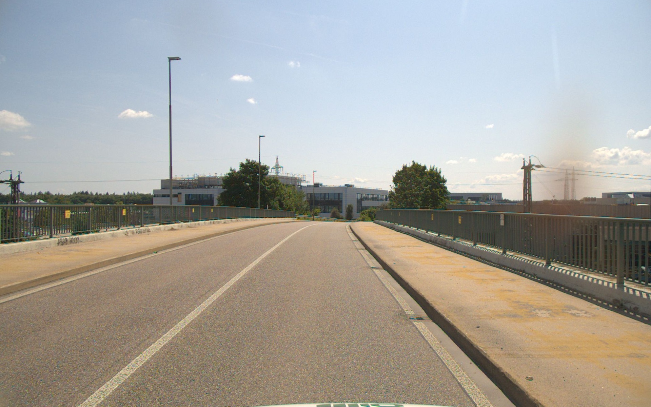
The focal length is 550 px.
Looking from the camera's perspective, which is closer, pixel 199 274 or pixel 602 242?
pixel 602 242

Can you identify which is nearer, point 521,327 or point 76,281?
point 521,327

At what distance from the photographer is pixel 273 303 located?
8.25 m

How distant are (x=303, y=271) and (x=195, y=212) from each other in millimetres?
20937

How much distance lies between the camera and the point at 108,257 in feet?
42.8

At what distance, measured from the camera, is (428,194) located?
7146 centimetres

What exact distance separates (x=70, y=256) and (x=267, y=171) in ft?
213

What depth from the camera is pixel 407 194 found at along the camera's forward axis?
238 feet

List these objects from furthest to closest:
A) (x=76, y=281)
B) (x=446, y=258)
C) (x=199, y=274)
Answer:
(x=446, y=258), (x=199, y=274), (x=76, y=281)

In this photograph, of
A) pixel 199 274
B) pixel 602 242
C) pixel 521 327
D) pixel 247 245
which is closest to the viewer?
pixel 521 327

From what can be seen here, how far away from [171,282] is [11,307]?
288cm

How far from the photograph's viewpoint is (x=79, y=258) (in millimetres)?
12482

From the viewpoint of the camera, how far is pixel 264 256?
15541mm

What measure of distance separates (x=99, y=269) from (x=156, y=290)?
10.6ft

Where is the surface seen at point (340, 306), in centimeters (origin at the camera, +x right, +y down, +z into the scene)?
(14, 150, 808)

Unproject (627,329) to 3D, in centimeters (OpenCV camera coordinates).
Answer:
(327, 135, 604)

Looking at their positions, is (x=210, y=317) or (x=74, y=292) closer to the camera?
(x=210, y=317)

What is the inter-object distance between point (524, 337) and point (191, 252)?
12.2m

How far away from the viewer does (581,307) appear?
286 inches

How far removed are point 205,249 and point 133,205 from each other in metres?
5.94

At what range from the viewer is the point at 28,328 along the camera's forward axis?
21.2ft

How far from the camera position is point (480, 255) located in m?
14.0

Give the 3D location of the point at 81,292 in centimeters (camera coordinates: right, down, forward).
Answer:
(-407, 143, 894)
